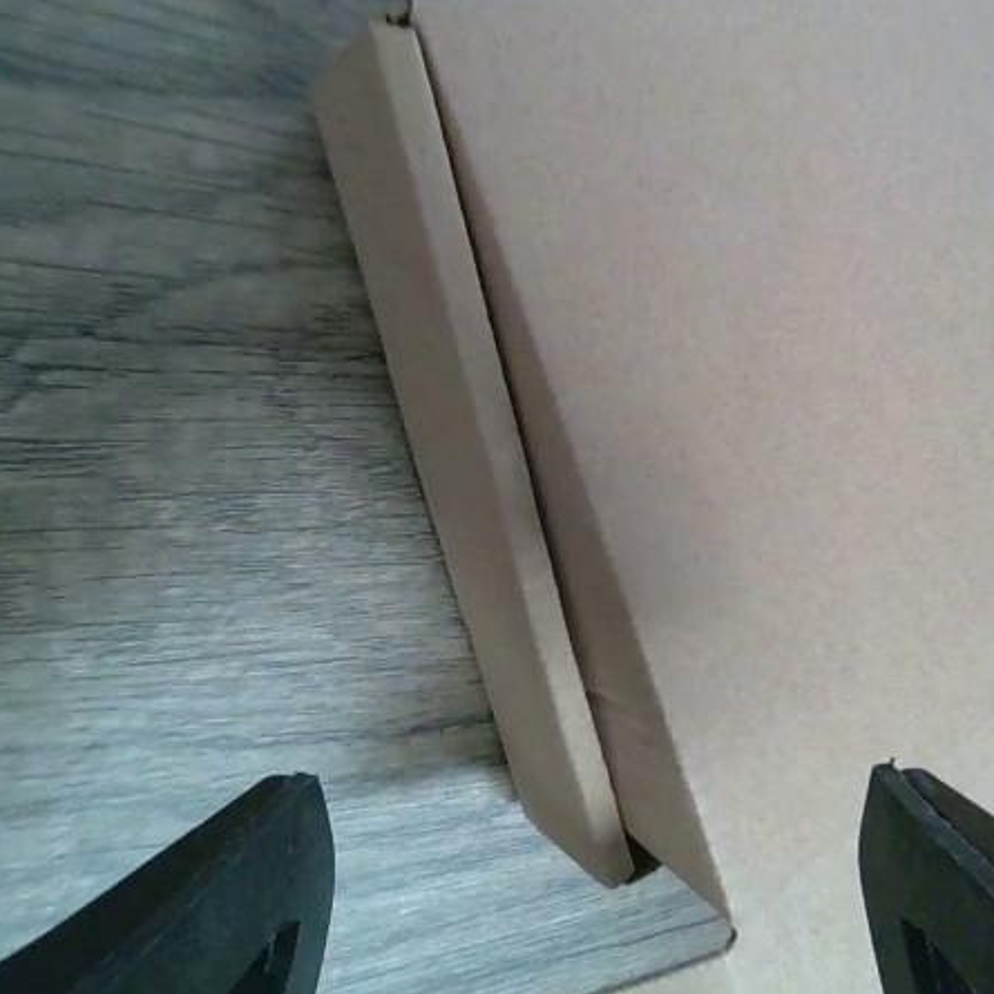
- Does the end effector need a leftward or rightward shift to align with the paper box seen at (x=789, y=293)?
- right
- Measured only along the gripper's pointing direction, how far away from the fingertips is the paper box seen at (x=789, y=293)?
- 6.4 cm
